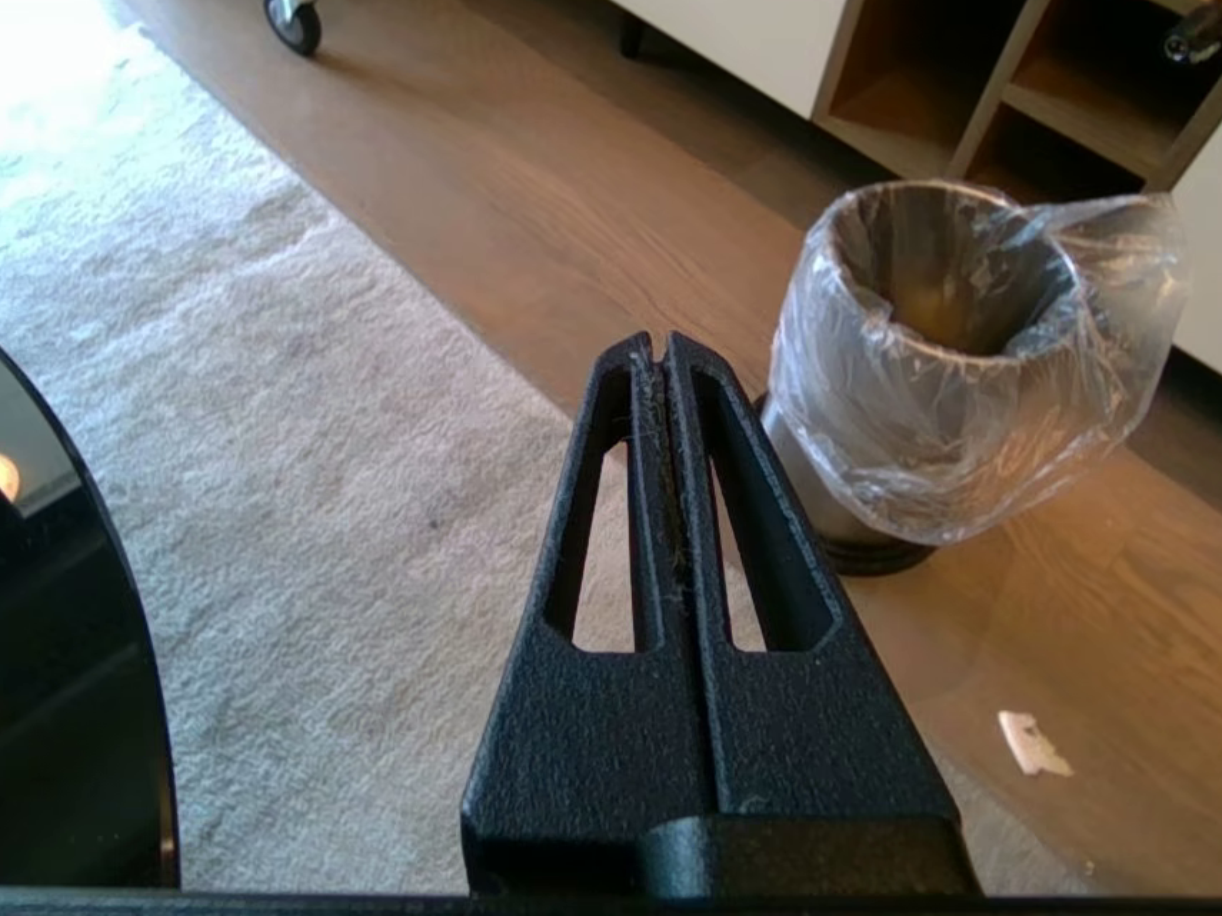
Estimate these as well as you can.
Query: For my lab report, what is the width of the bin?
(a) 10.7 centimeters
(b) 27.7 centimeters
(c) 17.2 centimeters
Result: b
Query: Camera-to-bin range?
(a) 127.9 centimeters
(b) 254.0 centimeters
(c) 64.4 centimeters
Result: c
